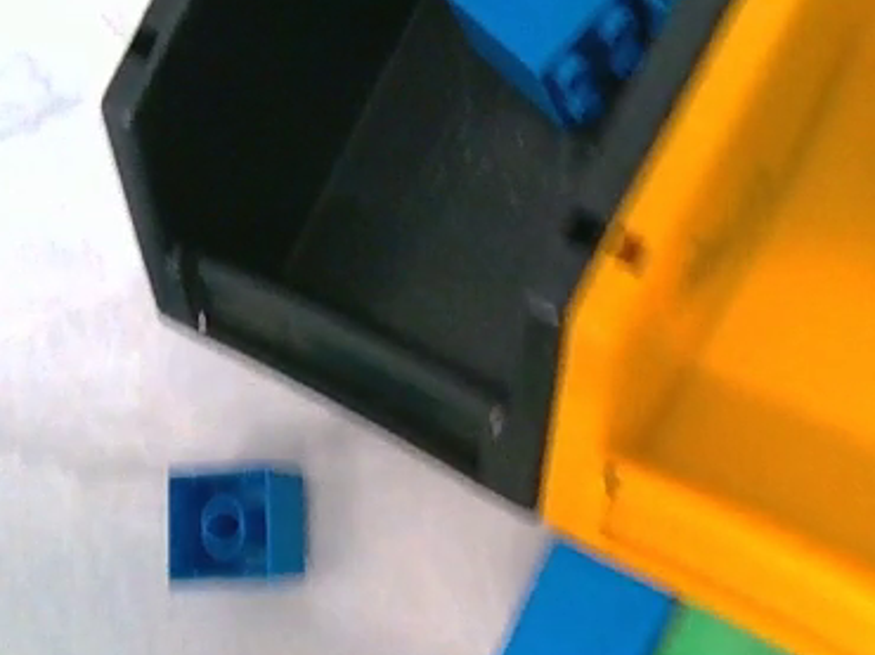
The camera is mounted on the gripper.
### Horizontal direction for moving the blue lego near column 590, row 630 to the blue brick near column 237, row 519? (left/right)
Left

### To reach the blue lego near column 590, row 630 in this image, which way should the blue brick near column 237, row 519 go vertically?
Down

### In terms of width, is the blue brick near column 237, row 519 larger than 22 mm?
Yes

